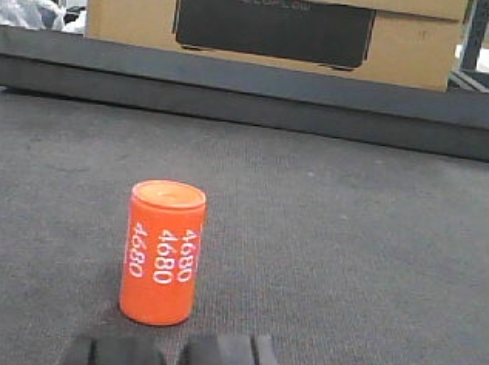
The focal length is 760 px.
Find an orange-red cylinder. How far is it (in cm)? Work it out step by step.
Location: (167, 210)
Edge pixels: (154, 325), (170, 180)
Size in the image = √((170 − 154)² + (325 − 180)²) = 146 px
Actual size ≈ 8.7 cm
Distance from the camera = focal length × actual size ÷ size in the image = 760 × 8.7 ÷ 146 = 45.3 cm
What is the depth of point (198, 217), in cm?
43.8
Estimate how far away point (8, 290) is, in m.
0.469
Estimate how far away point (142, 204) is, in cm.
43.3
